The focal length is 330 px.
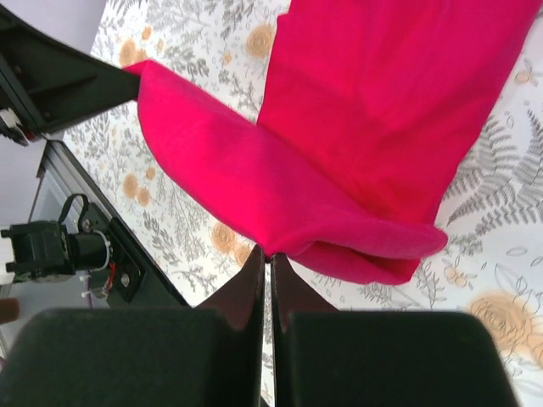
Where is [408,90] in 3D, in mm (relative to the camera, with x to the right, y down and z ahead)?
(119, -102, 288)

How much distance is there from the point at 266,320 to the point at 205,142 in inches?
6.90

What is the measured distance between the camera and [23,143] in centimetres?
21.7

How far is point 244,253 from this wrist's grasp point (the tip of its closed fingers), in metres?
0.25

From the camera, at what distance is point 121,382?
0.03m

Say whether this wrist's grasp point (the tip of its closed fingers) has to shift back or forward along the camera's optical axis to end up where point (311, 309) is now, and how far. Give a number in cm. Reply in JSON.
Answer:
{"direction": "back", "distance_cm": 7.1}

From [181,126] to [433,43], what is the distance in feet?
0.72

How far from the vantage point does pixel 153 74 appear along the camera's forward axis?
243 mm

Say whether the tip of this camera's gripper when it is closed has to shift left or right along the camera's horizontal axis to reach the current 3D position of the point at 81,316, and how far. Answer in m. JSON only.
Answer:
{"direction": "left", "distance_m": 0.018}

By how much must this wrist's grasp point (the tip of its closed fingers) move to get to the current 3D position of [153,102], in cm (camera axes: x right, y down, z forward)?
(-8.1, -9.2, 8.2)

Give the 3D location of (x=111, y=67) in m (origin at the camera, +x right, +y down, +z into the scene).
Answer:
(-0.114, -0.099, 0.234)

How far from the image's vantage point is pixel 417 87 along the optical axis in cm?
28.4

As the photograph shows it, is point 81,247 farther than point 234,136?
Yes

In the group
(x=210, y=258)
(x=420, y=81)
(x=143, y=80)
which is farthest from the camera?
(x=210, y=258)

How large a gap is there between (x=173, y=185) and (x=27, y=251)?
0.21m

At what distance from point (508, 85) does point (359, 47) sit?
13.0 centimetres

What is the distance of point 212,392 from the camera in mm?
35

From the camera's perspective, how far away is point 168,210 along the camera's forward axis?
478 millimetres

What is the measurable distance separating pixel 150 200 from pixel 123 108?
0.17 meters

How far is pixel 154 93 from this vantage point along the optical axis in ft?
0.77

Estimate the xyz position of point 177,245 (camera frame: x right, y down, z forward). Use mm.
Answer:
(-131, 53, 466)

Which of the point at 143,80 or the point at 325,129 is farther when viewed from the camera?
the point at 325,129

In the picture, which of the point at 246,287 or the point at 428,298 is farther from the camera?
the point at 428,298

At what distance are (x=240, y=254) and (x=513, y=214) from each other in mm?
273

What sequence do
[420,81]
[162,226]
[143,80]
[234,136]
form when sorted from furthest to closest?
[162,226]
[420,81]
[143,80]
[234,136]

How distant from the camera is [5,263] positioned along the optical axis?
419 millimetres

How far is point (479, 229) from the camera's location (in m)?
0.26
